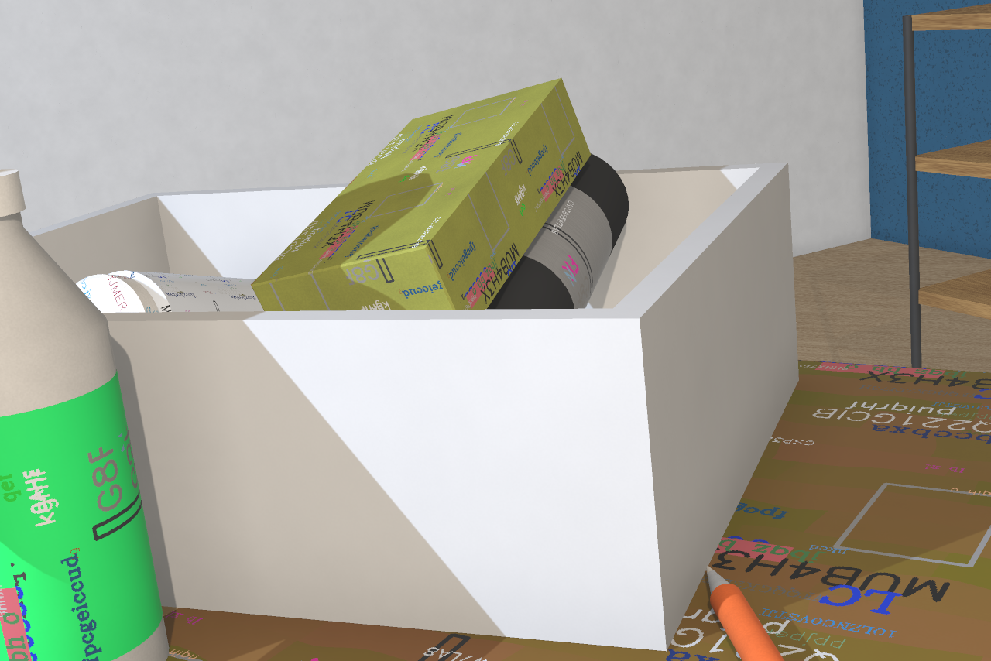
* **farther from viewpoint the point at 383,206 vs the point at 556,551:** the point at 383,206
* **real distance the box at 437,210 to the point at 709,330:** 12.0 cm
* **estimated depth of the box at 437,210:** 54.6 cm
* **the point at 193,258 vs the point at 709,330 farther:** the point at 193,258
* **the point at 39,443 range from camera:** 44.1 cm
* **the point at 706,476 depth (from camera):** 52.1 cm
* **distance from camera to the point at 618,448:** 44.8 cm
